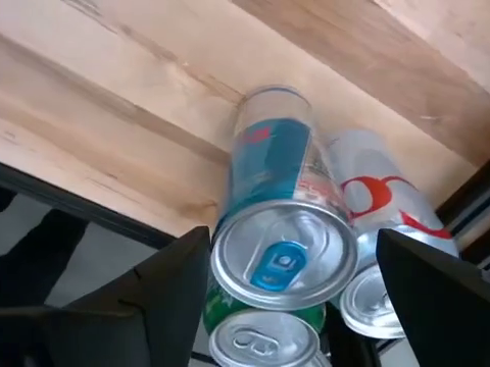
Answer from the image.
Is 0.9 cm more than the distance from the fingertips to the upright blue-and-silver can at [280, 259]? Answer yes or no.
no
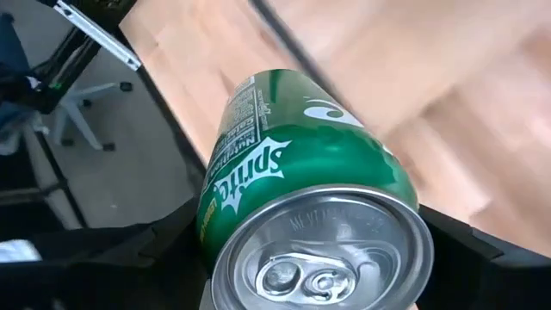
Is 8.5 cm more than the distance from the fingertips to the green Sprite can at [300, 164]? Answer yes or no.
yes
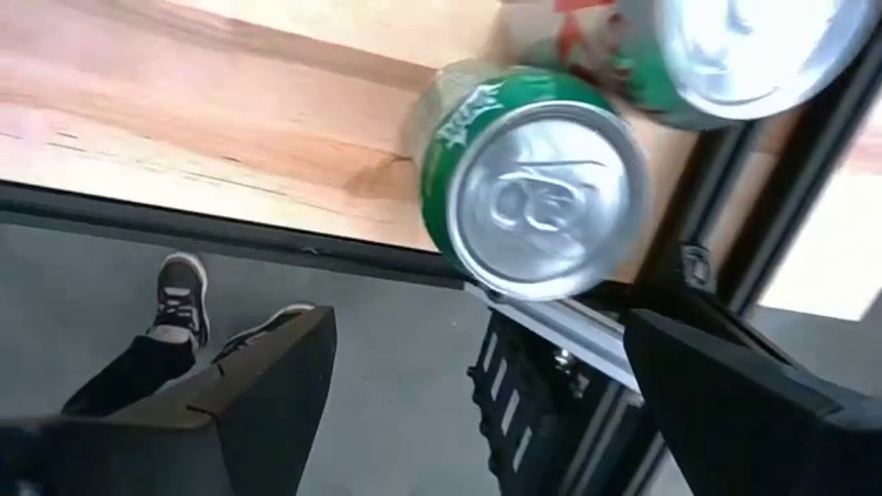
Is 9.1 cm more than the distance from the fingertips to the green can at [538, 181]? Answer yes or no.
yes
